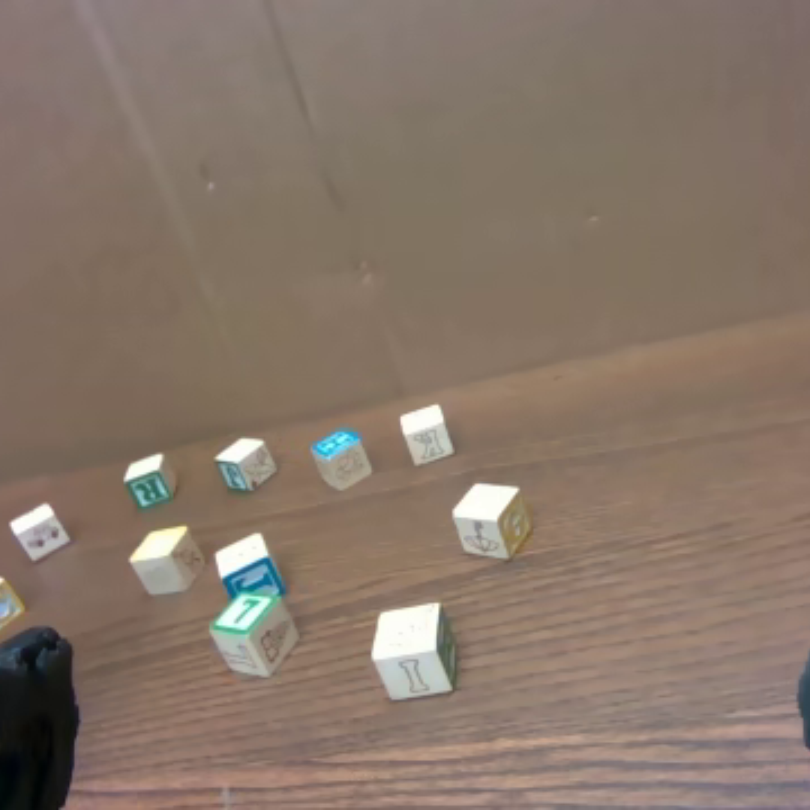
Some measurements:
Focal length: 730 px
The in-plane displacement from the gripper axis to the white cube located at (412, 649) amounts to 2 cm to the left and 16 cm down.
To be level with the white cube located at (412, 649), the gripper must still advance 18 cm.
